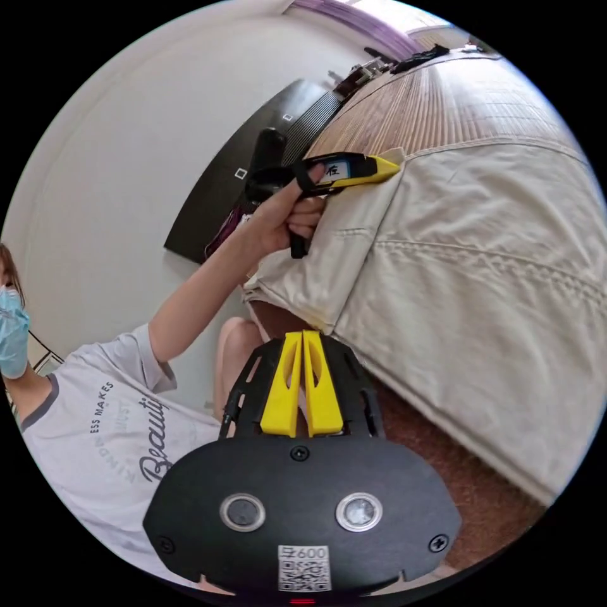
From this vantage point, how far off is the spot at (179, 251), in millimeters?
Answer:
1336 mm
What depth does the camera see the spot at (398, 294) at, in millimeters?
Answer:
162 mm
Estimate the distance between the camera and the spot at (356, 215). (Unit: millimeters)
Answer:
210 mm
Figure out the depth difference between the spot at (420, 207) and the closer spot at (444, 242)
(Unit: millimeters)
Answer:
29 mm
